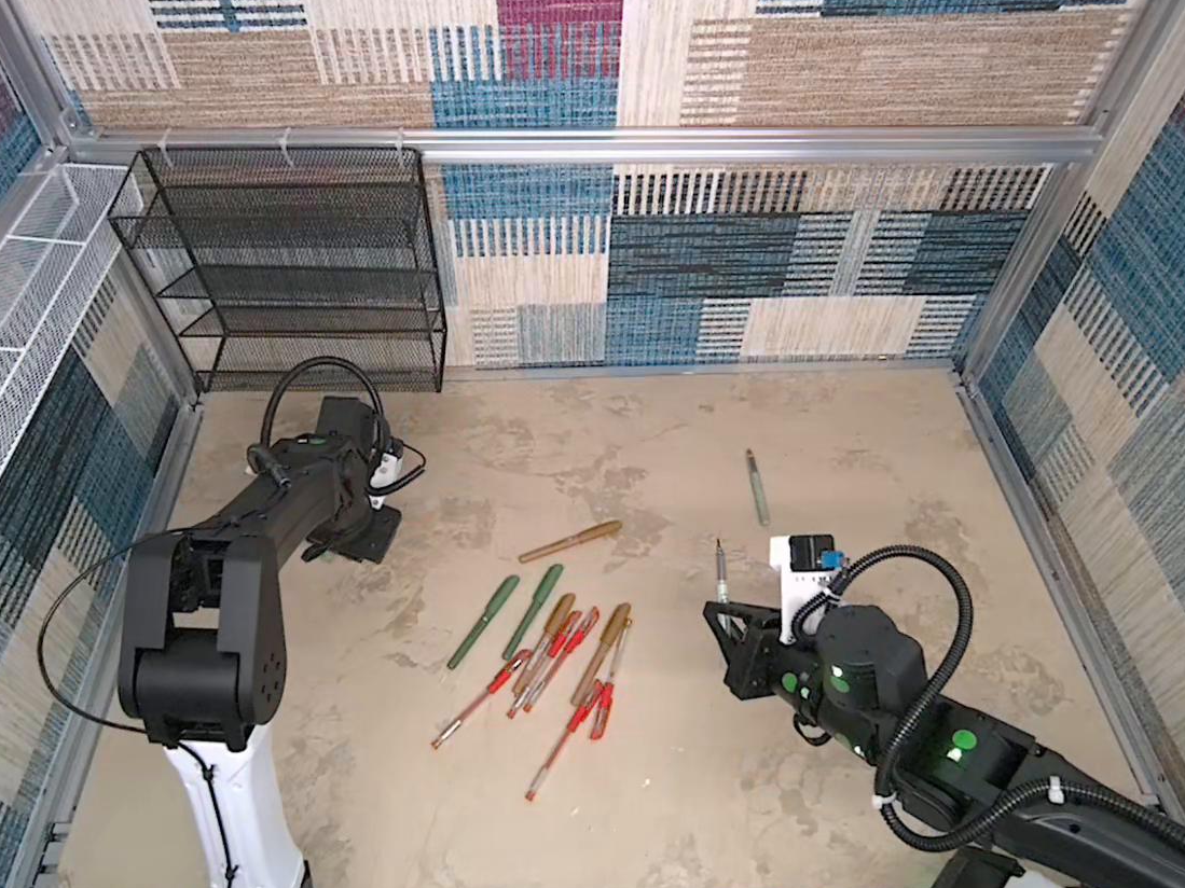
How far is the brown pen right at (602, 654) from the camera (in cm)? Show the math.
True span ≈ 13.5 cm
Opposite edges: (576, 706), (628, 602)
Span in pixels = √((628 − 576)² + (706 − 602)²) = 116 px
Focal length ≈ 820 px
Depth = focal length × true span ÷ span in pixels = 820 × 13.5 ÷ 116 = 95.4 cm
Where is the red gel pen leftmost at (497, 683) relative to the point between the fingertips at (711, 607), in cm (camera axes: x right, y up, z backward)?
-21.4, -11.3, -13.9
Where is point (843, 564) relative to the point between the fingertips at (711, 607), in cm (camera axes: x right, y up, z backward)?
8.6, 5.7, 11.5
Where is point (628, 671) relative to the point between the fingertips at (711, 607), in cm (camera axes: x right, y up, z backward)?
-6.5, -10.3, -15.1
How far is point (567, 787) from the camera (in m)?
0.855
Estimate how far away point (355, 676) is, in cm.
93.2
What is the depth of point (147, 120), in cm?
94.1
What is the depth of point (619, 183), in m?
1.029
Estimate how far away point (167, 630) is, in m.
0.557
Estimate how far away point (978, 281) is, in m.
1.153
